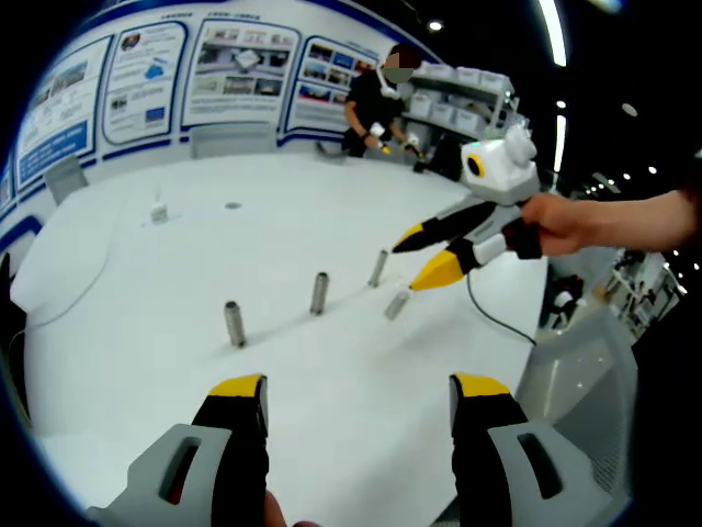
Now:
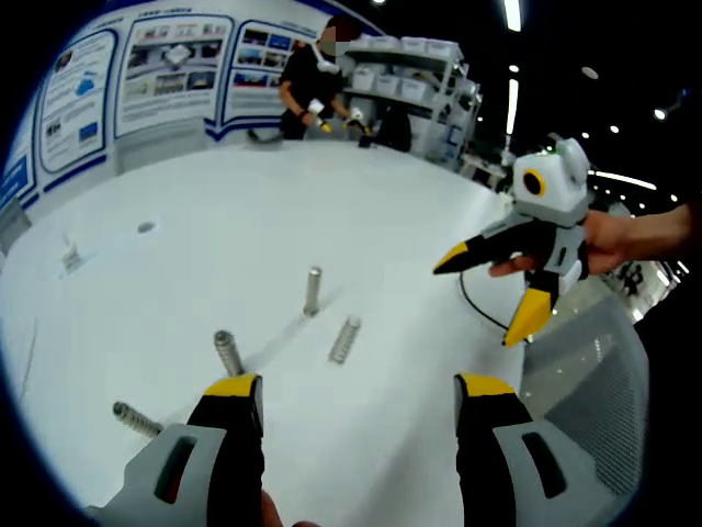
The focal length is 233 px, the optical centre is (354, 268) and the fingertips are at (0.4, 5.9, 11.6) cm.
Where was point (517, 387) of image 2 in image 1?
[513, 387]
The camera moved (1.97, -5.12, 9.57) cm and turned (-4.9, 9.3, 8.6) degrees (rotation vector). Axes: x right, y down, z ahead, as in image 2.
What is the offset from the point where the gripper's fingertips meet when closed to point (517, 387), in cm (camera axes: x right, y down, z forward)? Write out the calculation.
Same point in image 1: (513, 387)
Lens distortion: too large to triangulate
Estimated depth ~ 20.5 cm
Right of the camera ~ 19.7 cm
Down from the camera ~ 14.3 cm
Offset = (right, down, depth) - fingertips = (19.7, 14.3, 20.5) - (0.4, 5.9, 11.6) = (19.3, 8.4, 8.9) cm
Between the fingers? no
